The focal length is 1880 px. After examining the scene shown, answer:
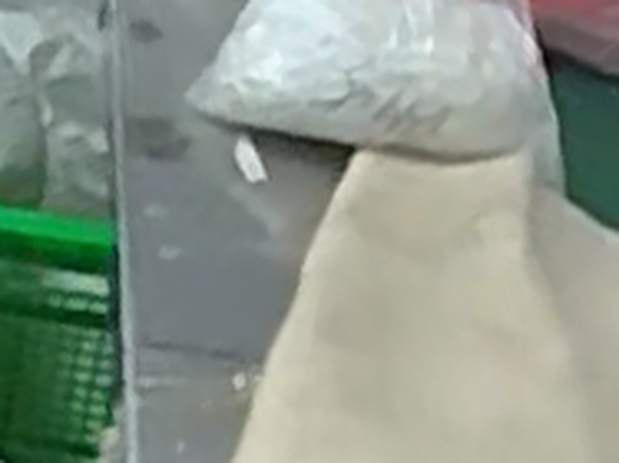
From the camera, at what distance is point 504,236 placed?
111.7 cm

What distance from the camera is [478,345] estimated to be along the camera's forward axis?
3.418ft

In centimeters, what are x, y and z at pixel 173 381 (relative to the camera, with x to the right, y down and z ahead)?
(-7.0, 7.8, 97.8)

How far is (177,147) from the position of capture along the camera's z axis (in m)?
1.138

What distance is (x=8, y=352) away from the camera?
1415mm

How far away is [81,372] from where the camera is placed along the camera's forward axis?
1432 millimetres

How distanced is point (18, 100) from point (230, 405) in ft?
1.622

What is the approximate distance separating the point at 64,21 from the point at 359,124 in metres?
0.487

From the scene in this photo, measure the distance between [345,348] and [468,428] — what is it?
76mm

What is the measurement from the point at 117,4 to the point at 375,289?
1.057 feet

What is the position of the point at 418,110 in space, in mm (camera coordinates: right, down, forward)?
(63, -71, 1133)

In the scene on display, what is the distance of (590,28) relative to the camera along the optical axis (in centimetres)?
133.5

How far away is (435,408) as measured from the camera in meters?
0.991

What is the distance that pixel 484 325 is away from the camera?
1.058 m

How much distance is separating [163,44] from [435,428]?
1.269 ft

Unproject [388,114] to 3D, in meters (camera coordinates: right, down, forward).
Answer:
(0.046, -0.069, 1.134)

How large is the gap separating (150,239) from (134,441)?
0.160 m

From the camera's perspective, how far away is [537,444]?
3.235 feet
